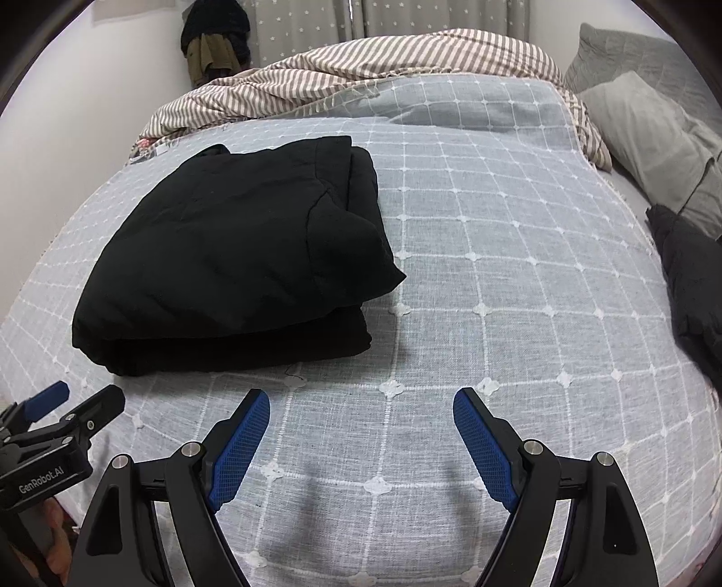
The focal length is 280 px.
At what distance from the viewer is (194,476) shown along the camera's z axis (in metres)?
0.061

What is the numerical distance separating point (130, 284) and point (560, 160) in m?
0.743

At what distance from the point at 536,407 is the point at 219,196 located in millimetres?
327

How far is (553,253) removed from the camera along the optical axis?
0.268 m

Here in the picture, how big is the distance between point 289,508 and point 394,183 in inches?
15.45

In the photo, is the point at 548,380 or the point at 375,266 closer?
the point at 375,266

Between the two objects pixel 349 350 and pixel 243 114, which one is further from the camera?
pixel 243 114

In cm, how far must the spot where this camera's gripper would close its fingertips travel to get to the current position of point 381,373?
7.5

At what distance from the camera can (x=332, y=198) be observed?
18.5 centimetres

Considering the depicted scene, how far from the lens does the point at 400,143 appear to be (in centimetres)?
46.0

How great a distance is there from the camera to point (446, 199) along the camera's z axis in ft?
1.093

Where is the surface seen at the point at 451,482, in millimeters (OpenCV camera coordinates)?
(58, 110, 152)

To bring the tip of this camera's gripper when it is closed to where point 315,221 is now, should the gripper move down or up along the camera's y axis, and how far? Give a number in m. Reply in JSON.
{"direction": "up", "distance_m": 0.092}

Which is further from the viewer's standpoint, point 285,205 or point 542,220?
point 542,220

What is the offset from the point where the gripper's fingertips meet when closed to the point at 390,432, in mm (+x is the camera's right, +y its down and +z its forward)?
(18, 44, 47)

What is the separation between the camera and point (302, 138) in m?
0.507

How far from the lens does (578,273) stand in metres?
0.249

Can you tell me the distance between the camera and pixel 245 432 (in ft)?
0.293

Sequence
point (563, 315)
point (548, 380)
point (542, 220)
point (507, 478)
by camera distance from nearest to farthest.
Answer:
point (507, 478) → point (548, 380) → point (563, 315) → point (542, 220)

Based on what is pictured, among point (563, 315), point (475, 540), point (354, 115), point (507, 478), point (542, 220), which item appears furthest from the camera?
point (354, 115)

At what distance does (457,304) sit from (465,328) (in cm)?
2.6

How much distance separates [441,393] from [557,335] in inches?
5.02

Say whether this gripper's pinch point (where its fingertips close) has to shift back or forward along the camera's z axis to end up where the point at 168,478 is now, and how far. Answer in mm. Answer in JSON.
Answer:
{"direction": "back", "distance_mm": 73}

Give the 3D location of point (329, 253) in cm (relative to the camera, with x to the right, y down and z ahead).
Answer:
(-1.9, -3.4, 15.2)

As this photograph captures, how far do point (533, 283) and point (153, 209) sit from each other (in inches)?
16.55

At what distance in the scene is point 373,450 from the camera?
170mm

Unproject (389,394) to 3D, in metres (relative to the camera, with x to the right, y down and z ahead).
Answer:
(0.019, 0.057, 0.193)
